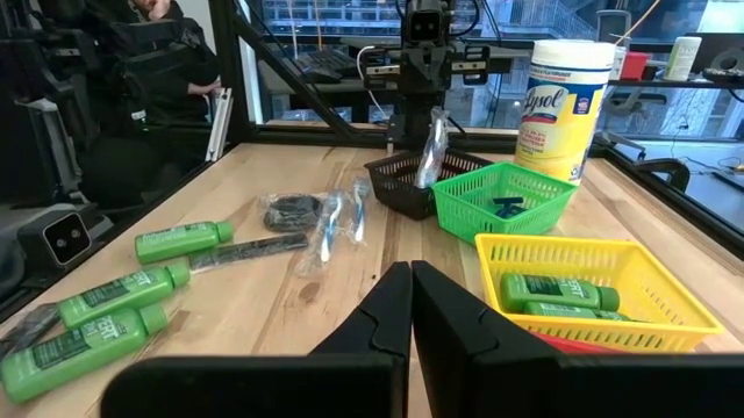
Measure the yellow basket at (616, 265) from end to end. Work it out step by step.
True span ≈ 16.2 cm
Opposite edges: (483, 288), (696, 300)
Span in pixels = √((696 - 483)² + (300 - 288)²) = 213 px
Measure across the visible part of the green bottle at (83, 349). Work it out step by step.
True span ≈ 3.4 cm
Opposite edges: (75, 329), (92, 370)
Span in pixels = √((92 - 75)² + (370 - 329)²) = 44 px
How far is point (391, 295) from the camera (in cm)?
8.0
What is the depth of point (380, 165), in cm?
54.5
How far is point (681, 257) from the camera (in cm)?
43.5
